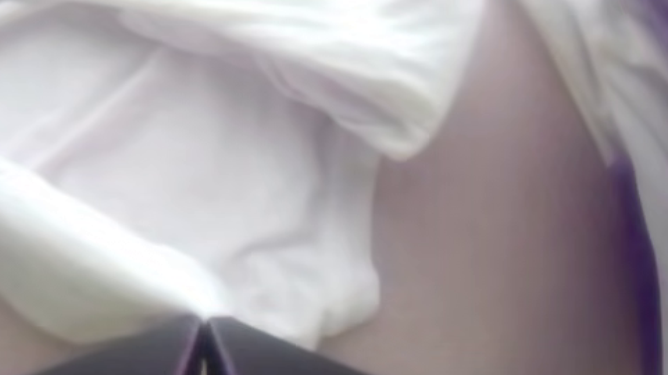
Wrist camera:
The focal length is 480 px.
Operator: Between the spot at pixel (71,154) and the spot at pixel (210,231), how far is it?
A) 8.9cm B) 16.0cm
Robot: A)
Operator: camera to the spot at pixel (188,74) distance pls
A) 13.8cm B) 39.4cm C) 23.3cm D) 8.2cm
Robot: C)
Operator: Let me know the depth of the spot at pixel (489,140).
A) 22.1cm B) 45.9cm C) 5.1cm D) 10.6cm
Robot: A)
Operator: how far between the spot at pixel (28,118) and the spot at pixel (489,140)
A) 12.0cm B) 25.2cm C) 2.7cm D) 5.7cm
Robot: B)
